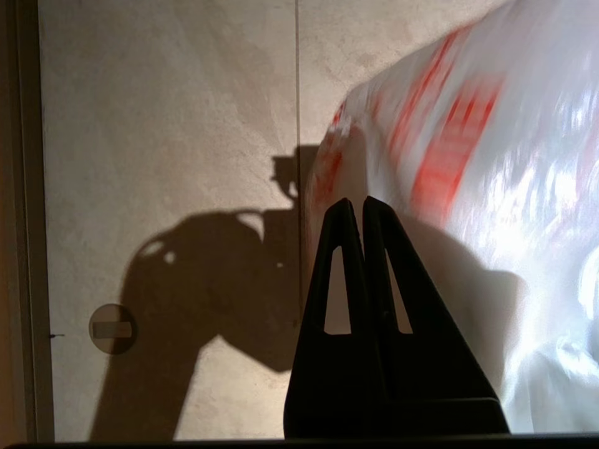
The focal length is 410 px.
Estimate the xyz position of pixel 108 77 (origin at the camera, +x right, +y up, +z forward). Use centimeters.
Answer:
(-22.2, 17.3, 49.3)

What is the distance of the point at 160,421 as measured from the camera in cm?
48.3

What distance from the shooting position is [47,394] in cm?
50.5

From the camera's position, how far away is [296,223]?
45.2cm

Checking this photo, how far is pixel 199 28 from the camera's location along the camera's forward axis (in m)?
0.47

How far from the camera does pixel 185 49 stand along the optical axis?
0.47 m

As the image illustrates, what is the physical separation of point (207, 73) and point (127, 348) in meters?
0.33

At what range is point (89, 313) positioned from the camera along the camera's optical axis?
1.644ft

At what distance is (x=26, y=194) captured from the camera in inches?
19.39

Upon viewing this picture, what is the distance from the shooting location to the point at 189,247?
474 millimetres

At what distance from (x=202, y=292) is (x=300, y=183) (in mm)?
167

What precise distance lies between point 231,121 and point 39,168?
9.59 inches

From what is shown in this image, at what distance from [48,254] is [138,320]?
0.460 ft

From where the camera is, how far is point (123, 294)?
49.1 centimetres

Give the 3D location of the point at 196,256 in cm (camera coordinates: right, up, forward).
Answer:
(-11.7, -3.7, 47.3)

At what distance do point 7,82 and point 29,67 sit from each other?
0.03 m

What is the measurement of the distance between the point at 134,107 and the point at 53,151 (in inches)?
4.55

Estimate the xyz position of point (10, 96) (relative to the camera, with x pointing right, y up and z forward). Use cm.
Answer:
(-32.2, 14.3, 47.8)
